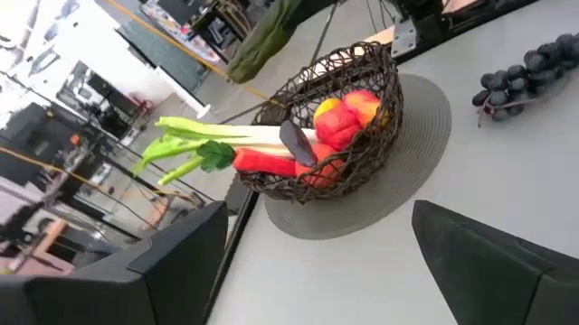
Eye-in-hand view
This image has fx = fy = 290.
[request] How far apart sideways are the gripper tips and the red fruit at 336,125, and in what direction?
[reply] 5.9 centimetres to the right
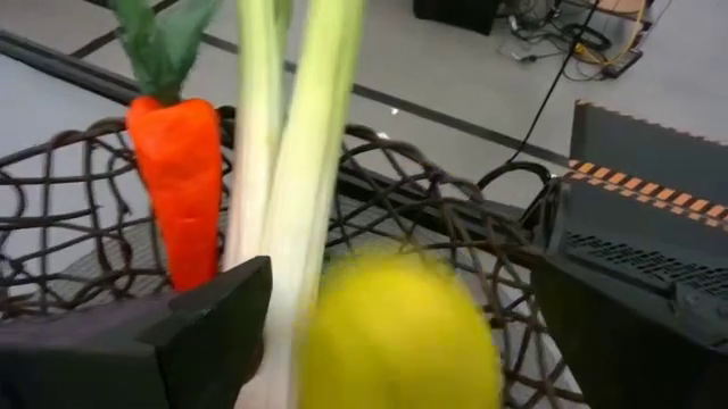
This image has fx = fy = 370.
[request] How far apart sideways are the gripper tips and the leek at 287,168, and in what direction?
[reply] 4.3 centimetres to the left
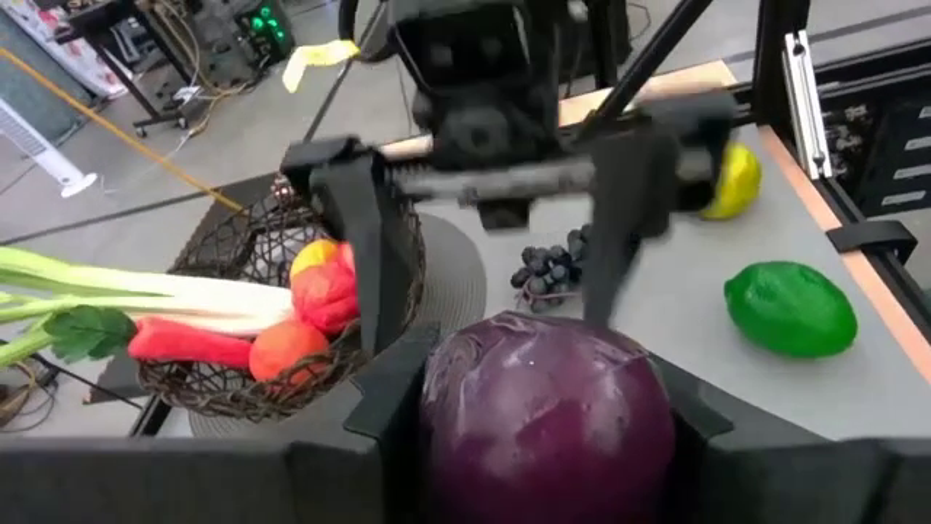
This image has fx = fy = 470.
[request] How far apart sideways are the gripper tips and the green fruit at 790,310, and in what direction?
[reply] 21.8 centimetres to the right
